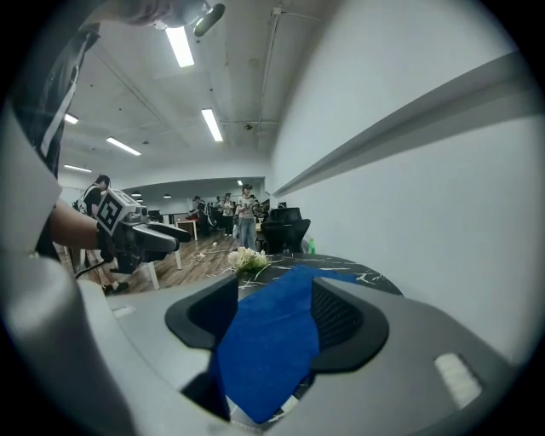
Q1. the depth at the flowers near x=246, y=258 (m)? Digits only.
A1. 0.575

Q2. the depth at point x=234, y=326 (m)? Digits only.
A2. 0.268

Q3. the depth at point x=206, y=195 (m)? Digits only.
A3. 4.619

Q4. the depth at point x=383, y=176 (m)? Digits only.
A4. 0.681

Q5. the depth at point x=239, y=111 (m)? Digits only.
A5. 2.391

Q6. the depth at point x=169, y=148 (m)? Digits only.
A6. 3.393

